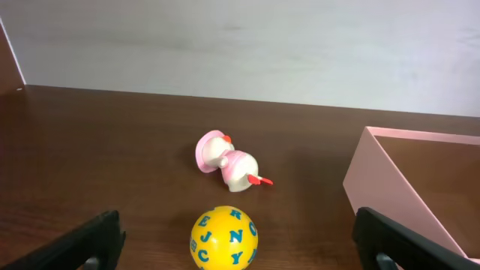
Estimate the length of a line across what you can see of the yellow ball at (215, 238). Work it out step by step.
Real size ~ 6.5 cm
Opposite edges: (190, 238), (257, 238)
Size in pixels = 257 - 190 = 67 px
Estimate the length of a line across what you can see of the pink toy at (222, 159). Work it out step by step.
Real size ~ 10.0 cm
Opposite edges: (200, 141), (251, 184)
Size in pixels = sqrt((251 - 200)**2 + (184 - 141)**2) = 67 px
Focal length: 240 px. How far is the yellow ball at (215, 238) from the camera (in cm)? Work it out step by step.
Distance from the camera = focal length * real size / size in pixels = 240 * 6.5 / 67 = 23.3 cm
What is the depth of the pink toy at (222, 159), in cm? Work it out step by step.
Distance from the camera = focal length * real size / size in pixels = 240 * 10.0 / 67 = 35.8 cm
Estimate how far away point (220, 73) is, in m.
0.59
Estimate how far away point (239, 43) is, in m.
0.55
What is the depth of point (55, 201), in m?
0.31
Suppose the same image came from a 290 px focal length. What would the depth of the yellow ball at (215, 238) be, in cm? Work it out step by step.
Distance from the camera = focal length * real size / size in pixels = 290 * 6.5 / 67 = 28.1 cm
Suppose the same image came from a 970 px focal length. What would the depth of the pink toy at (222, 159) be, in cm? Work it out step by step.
Distance from the camera = focal length * real size / size in pixels = 970 * 10.0 / 67 = 144.8 cm
